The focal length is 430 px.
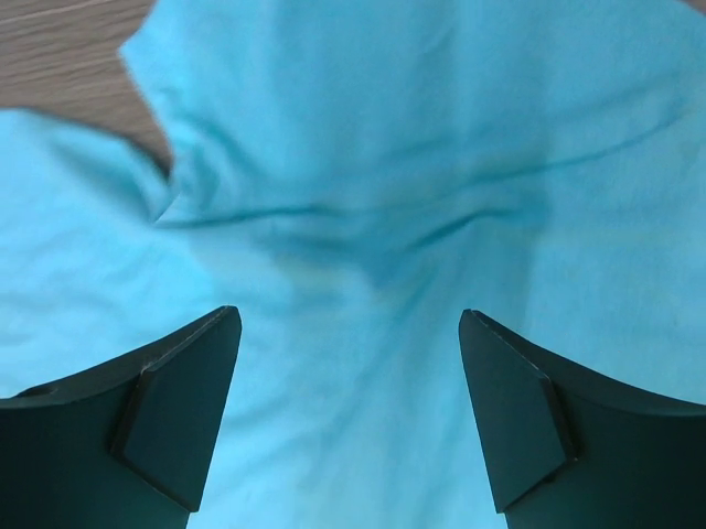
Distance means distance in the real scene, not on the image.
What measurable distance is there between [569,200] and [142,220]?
0.19 m

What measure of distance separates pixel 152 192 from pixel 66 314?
10.1 centimetres

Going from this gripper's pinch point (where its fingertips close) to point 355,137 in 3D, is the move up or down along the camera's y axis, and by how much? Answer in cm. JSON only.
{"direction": "up", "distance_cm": 6.9}

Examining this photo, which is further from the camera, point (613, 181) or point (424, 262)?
point (424, 262)

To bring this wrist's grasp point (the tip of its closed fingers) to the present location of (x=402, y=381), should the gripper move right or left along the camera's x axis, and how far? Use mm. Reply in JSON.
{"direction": "right", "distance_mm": 24}

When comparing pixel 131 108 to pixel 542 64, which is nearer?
pixel 542 64

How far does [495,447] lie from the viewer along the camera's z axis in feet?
0.36

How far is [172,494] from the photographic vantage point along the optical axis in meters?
0.10

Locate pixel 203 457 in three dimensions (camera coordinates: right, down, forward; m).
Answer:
(-0.041, 0.052, 0.116)

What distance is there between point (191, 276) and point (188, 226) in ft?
0.08

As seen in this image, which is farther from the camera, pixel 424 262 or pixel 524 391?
pixel 424 262

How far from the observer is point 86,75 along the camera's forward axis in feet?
0.68

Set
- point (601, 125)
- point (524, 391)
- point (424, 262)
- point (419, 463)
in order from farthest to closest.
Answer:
point (419, 463)
point (424, 262)
point (601, 125)
point (524, 391)

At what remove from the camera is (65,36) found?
0.677 ft

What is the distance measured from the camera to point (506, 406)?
10.4 cm

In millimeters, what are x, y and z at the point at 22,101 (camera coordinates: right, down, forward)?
(-173, -85, 223)

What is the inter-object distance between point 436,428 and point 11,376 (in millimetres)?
272

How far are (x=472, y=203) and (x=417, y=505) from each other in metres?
0.14

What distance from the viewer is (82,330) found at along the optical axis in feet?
0.81

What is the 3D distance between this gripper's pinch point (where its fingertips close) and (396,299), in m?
0.04

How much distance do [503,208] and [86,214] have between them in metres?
0.21

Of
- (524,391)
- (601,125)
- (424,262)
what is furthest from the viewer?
(424,262)

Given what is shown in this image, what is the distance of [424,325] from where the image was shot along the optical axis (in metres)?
0.18

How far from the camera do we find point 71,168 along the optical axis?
0.731 feet

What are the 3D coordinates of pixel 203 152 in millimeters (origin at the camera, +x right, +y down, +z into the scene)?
(-69, -51, 197)

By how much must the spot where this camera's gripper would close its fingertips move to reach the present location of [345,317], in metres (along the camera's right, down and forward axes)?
(-0.001, 0.006, 0.044)

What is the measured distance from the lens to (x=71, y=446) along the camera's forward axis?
6.2cm
